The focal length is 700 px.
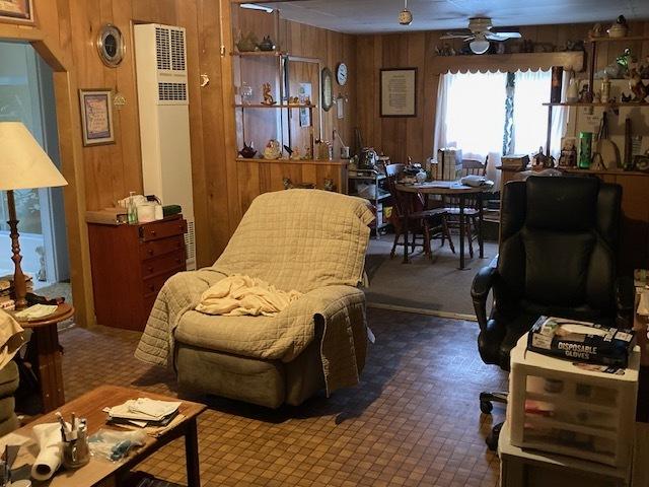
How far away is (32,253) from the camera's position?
599 centimetres

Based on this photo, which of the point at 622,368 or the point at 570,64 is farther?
the point at 570,64

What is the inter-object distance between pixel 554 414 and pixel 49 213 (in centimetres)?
460

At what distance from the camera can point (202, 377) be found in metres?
3.44

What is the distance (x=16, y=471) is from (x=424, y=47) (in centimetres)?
704

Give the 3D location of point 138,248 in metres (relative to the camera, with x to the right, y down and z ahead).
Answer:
(-1.21, 0.03, 4.55)

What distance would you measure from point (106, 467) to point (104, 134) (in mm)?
3037

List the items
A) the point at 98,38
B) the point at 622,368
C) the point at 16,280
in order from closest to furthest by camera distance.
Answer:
the point at 622,368
the point at 16,280
the point at 98,38

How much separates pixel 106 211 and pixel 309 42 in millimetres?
3514

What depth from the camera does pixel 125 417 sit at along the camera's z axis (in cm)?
248

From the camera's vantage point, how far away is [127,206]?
4.64 m

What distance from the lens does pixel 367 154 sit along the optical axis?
7.52 m

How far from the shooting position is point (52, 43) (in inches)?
170

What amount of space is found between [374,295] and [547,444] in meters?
3.03

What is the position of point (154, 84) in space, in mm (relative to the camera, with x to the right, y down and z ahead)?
(-1191, -1112, 4910)

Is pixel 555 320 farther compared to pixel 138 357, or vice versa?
pixel 138 357

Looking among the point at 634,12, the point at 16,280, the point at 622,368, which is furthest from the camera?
the point at 634,12

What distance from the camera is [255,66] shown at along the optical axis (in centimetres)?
600

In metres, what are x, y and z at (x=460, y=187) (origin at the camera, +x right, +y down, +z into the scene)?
(1.26, -0.52, 6.46)

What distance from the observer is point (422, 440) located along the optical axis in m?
3.16

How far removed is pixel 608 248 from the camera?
133 inches

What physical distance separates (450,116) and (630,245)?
4.44 metres

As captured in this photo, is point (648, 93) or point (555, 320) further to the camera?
point (648, 93)
